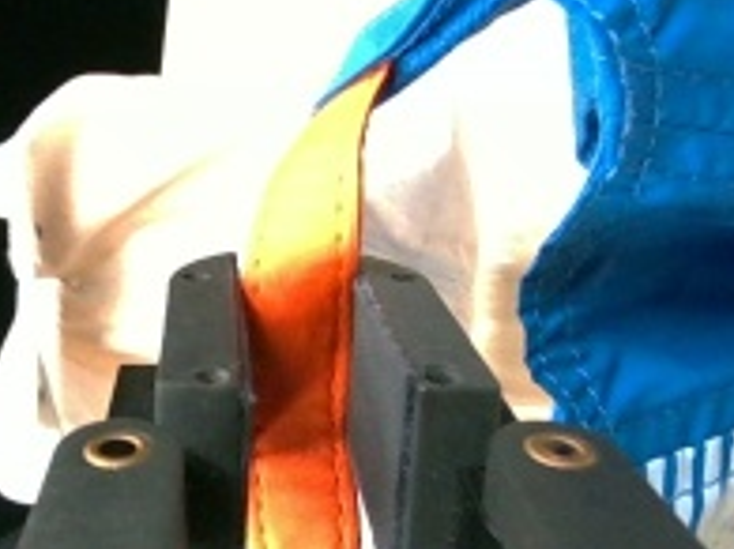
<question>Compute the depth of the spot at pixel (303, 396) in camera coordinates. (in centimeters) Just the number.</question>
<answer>11.6</answer>
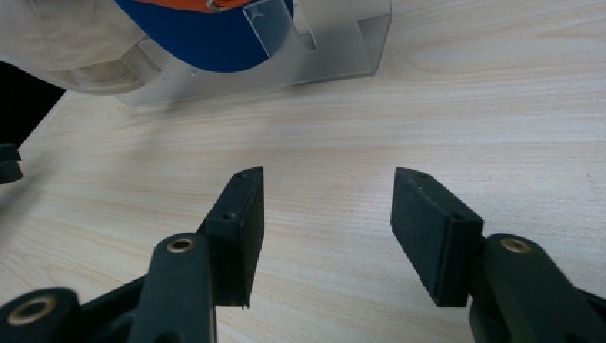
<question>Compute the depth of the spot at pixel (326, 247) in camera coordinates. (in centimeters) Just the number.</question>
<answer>15.5</answer>
